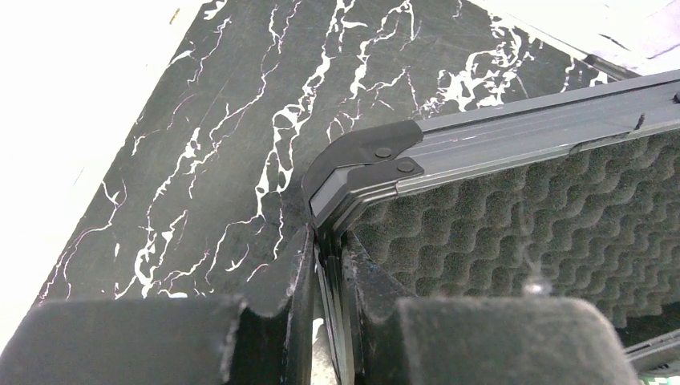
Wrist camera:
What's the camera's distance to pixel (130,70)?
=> 28.2 centimeters.
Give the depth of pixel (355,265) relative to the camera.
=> 10.1 centimeters.
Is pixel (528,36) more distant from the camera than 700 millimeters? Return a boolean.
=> False
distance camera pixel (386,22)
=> 32.4 centimeters.
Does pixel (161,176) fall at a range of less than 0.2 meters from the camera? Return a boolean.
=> False
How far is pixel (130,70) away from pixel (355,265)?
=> 28.0 centimeters.
